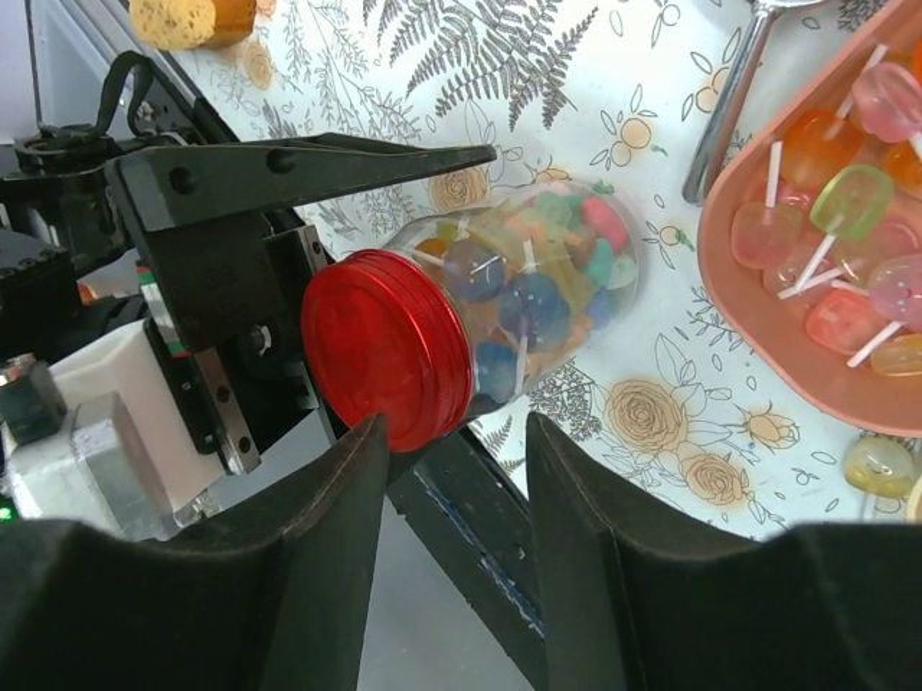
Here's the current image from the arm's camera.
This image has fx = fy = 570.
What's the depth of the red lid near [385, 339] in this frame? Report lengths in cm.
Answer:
I'd estimate 17.0 cm.
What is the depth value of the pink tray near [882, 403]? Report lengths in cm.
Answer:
About 17.7 cm.
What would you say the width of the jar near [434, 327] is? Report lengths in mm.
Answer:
About 71 mm, judging by the image.
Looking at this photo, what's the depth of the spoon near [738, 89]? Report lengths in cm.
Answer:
It's roughly 17.6 cm from the lens.
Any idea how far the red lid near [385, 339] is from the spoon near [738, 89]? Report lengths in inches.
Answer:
Best guess: 5.3 in.
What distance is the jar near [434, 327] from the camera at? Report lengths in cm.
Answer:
16.3 cm, roughly.
